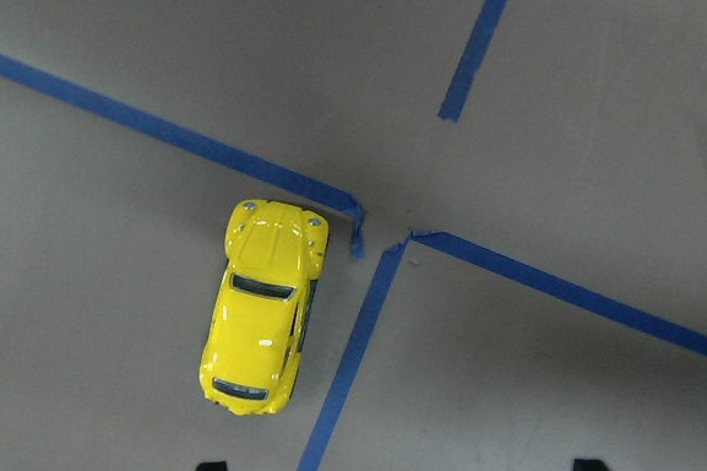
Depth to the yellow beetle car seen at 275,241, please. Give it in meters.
I'd say 0.231 m.
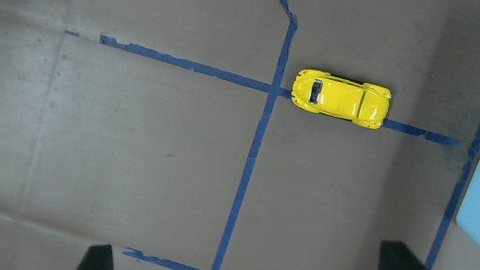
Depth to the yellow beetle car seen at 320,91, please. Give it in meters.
I'd say 0.479 m.
